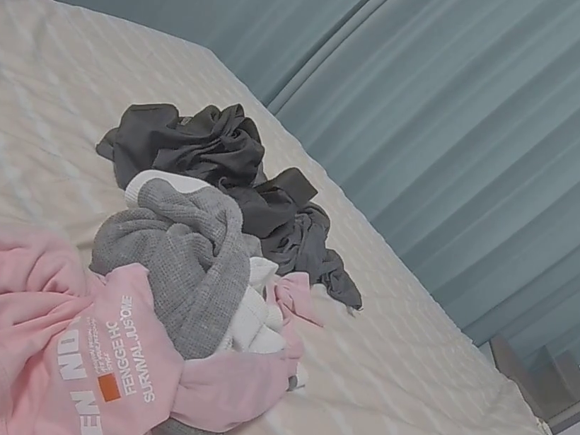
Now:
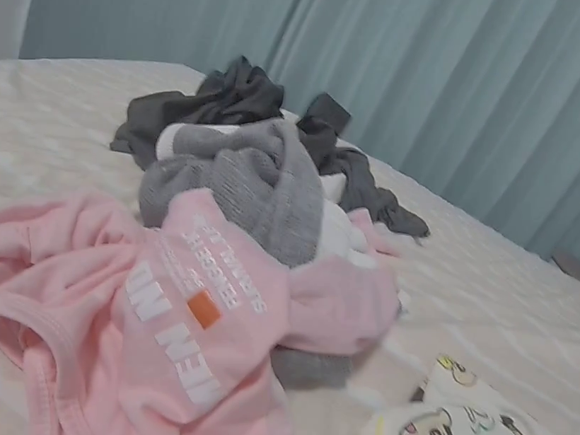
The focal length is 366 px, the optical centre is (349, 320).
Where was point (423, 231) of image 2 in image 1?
[356, 303]
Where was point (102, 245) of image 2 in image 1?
[49, 292]
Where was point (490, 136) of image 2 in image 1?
[467, 216]
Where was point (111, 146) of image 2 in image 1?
[97, 148]
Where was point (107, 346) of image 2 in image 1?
[35, 381]
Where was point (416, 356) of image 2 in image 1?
[292, 432]
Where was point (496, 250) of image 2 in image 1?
[427, 330]
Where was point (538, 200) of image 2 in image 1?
[491, 288]
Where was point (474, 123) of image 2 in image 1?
[457, 200]
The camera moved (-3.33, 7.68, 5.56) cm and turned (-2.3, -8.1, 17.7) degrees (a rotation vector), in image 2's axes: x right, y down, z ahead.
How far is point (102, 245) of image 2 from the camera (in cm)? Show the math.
Match in image 1: (49, 292)
Lens distortion: too large to triangulate
Estimated depth ≈ 18.9 cm
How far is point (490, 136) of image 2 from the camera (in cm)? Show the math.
Match in image 1: (467, 216)
Lens distortion: too large to triangulate
Estimated depth ≈ 121.5 cm
